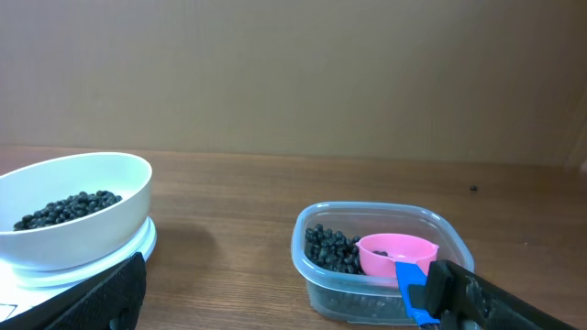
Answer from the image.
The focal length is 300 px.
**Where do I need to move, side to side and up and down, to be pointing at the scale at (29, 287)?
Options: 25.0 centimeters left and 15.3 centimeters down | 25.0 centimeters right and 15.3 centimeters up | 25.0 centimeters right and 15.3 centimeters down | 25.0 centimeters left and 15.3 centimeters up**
25.0 centimeters left and 15.3 centimeters down

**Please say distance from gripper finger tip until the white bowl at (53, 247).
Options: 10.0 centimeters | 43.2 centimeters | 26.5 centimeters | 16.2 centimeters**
26.5 centimeters

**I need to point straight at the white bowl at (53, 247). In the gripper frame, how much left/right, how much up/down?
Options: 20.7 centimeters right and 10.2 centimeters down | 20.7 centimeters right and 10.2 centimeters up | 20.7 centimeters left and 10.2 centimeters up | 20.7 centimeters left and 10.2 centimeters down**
20.7 centimeters left and 10.2 centimeters down

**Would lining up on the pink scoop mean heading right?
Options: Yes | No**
Yes

